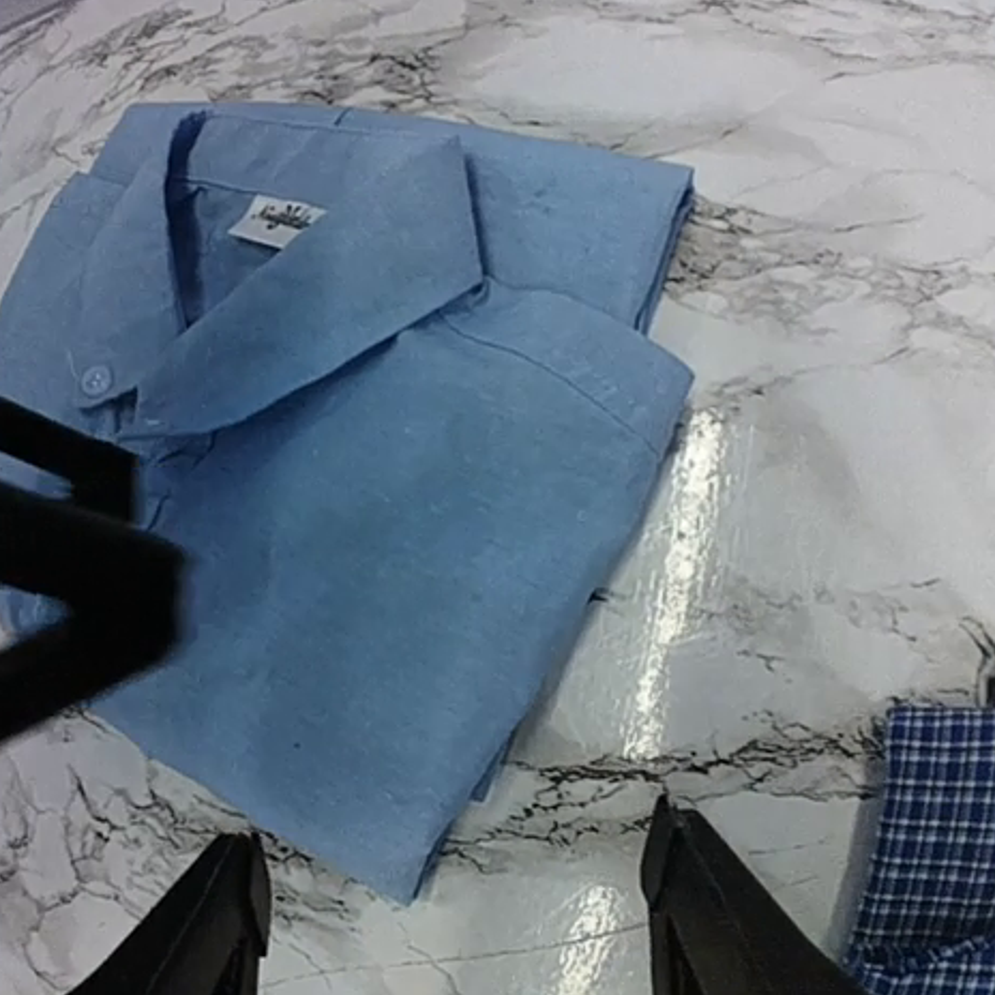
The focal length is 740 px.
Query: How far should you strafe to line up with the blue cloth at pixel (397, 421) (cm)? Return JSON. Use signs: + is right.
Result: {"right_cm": -0.9}
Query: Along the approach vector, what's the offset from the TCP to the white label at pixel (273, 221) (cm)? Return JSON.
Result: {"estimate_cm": 18.7}
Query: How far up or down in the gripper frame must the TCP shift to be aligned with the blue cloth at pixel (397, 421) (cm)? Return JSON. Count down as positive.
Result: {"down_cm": -2.0}
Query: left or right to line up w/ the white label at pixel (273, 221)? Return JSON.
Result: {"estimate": "left"}
